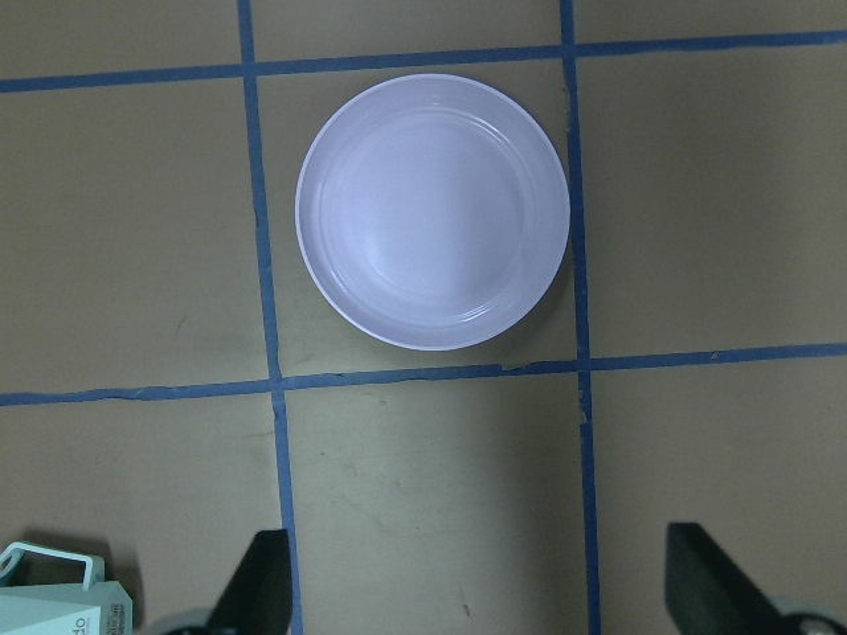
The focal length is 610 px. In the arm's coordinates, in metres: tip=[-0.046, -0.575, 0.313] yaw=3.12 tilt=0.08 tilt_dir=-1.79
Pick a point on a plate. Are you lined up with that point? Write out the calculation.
Plate: pixel (433, 208)
Where the gripper would land: (440, 379)
Error right in the picture: about -0.003 m
Error up in the picture: about 0.133 m
Picture right, in the arm's axes = (cos(yaw), sin(yaw)) = (cos(3.12), sin(3.12)) = (-1.000, 0.022)
Picture up, in the arm's axes = (-sin(yaw), cos(yaw)) = (-0.022, -1.000)
Move = error right * picture right + error up * picture up = -0.003 * (-1.000, 0.022) + 0.133 * (-0.022, -1.000) = (0.000, -0.133) m
New position = tip + move = (-0.046, -0.575) + (0.000, -0.133) = (-0.046, -0.708) m
Length of the move = sqrt(0.000^2 + (-0.133)^2) = 0.133 m
Lined up (within 0.02 m)? 0.133 >= 0.02, so no
